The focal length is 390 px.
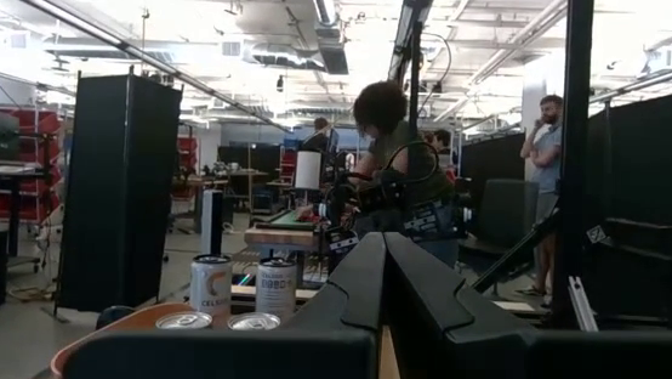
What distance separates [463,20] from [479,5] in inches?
9.47

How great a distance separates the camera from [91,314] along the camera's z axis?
3026 mm

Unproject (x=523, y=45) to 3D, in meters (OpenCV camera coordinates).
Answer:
(2.099, -1.609, 4.267)

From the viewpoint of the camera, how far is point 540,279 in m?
3.066

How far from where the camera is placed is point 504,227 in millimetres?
3063

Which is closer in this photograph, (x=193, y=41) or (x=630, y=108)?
(x=630, y=108)

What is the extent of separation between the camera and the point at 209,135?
5.564m

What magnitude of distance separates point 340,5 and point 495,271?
12.792ft

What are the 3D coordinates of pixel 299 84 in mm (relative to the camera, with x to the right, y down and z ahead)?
(-500, -1437, 5382)

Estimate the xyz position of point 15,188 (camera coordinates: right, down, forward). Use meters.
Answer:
(-2.984, -0.007, 3.750)

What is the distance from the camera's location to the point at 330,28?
422.4 cm

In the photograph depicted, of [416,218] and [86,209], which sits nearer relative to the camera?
[416,218]

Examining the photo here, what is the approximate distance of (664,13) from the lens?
3645 millimetres

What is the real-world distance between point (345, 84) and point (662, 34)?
3.628 m

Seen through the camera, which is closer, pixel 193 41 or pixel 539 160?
pixel 539 160

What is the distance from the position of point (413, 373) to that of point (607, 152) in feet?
11.230

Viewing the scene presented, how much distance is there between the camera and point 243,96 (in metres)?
5.483

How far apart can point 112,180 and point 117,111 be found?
49.9cm

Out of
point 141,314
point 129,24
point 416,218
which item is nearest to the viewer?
point 141,314

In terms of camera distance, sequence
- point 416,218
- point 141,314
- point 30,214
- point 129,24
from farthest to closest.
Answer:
point 129,24 → point 30,214 → point 416,218 → point 141,314

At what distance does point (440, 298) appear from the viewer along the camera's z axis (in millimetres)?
68

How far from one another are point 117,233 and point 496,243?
9.427ft

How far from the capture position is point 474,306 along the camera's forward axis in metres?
0.064
